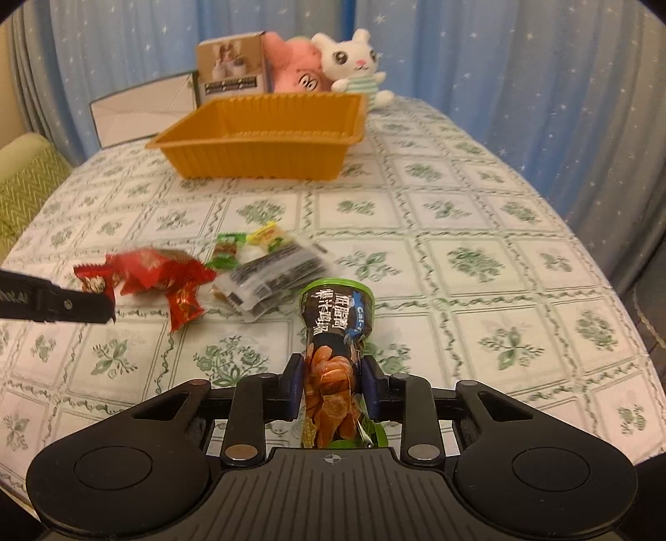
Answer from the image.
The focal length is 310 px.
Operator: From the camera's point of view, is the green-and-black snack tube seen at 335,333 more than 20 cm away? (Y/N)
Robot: N
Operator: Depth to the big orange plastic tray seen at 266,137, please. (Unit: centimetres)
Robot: 29.0 cm
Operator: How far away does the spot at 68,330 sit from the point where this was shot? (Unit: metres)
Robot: 0.204 m
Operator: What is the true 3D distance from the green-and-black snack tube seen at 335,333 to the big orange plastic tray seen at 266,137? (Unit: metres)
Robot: 0.237 m
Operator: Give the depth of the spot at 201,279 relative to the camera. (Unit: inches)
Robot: 9.2 in
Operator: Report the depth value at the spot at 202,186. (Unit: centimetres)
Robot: 35.3 cm
